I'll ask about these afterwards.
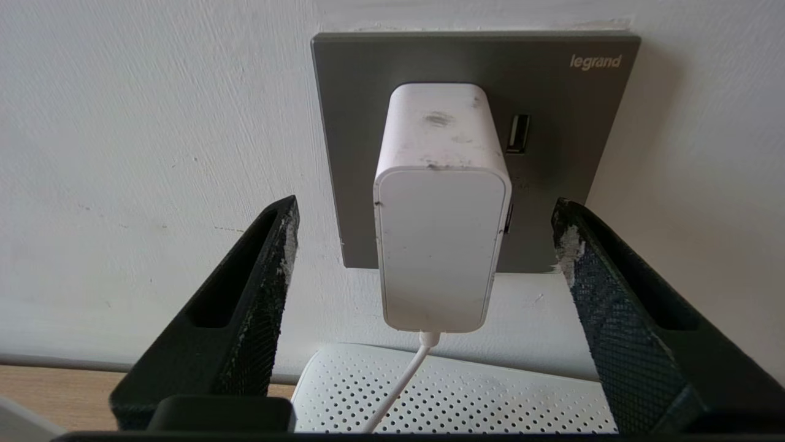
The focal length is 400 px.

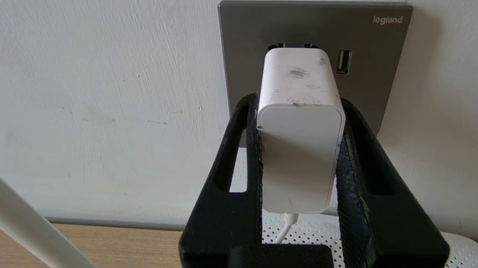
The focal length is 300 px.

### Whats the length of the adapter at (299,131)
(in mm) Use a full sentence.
End to end, the adapter at (299,131) spans about 72 mm.

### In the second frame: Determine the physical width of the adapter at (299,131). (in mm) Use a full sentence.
The physical width of the adapter at (299,131) comes out to 29 mm.

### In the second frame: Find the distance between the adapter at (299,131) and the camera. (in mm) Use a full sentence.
Measured from the camera, the adapter at (299,131) is 103 mm away.

